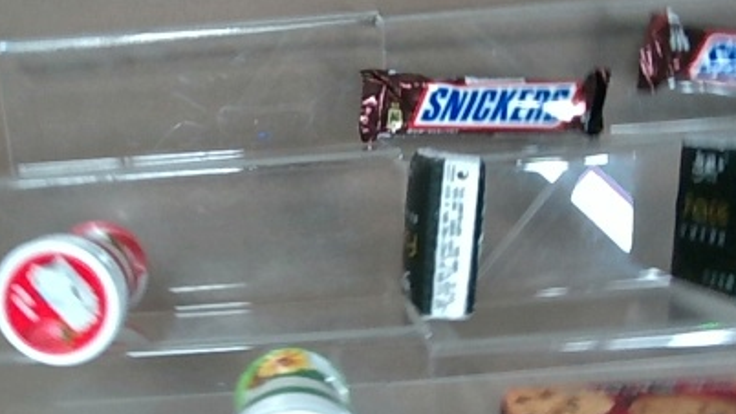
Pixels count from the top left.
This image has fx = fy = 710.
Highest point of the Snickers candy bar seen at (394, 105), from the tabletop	1.9 in.
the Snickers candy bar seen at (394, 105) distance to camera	16.1 in.
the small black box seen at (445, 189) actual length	3.0 in.
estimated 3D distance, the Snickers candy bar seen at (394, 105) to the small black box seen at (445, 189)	4.4 in.
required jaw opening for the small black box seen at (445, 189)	1.4 in.
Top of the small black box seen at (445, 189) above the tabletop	5.6 in.
